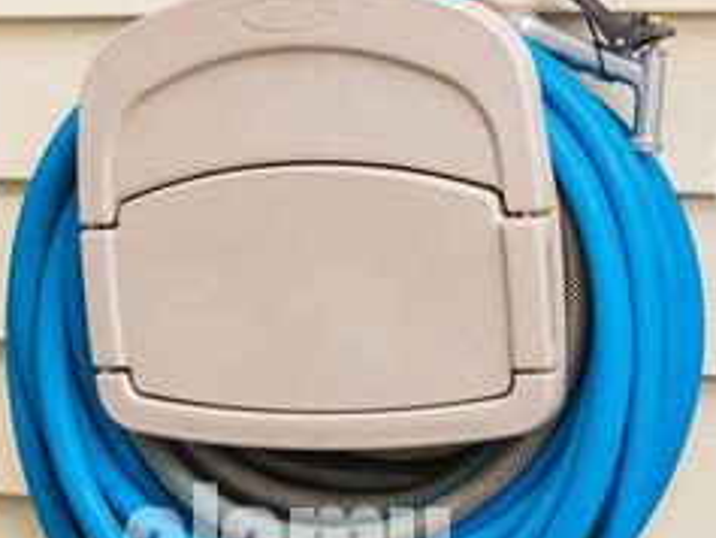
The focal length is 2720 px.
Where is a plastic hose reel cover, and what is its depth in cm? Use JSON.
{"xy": [321, 222], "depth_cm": 172.4}
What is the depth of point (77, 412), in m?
1.877
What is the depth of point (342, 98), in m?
1.699
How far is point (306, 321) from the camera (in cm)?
174.6
